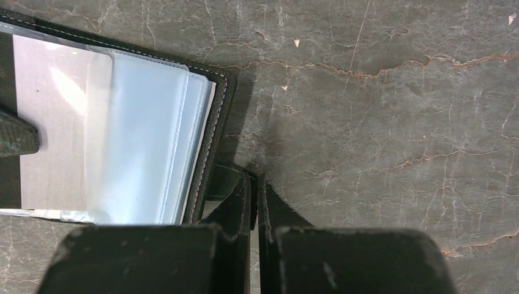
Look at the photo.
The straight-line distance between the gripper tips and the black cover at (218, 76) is 58 millimeters.
